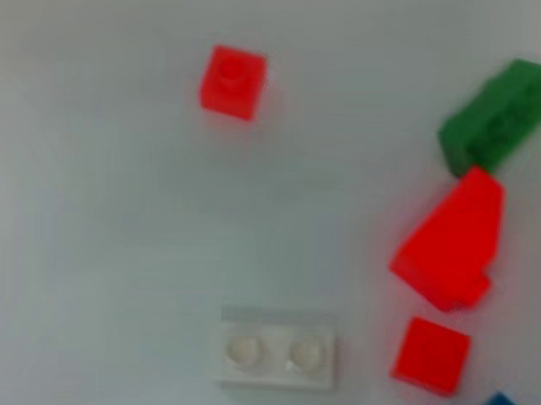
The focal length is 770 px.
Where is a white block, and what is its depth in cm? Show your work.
Location: (278, 350)
Edges: (220, 345), (338, 352)
Size in the image = √((338 - 220)² + (352 - 345)²) = 118 px
Physical size ≈ 3.1 cm
Depth = focal length × physical size / size in the image = 770 × 3.1 / 118 = 20.2 cm
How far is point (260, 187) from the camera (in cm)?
21.9
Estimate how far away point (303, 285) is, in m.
0.211
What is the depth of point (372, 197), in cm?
21.7
